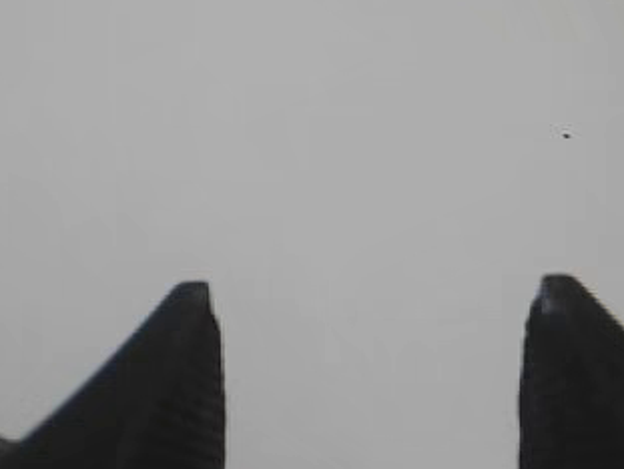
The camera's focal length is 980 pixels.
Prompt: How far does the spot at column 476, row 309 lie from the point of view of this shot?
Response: Approximately 36.8 centimeters.

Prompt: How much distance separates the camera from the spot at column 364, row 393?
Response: Approximately 35.5 centimeters.

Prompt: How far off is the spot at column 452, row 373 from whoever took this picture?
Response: Approximately 35.6 centimeters.

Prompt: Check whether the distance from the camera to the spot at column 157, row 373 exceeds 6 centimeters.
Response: Yes.

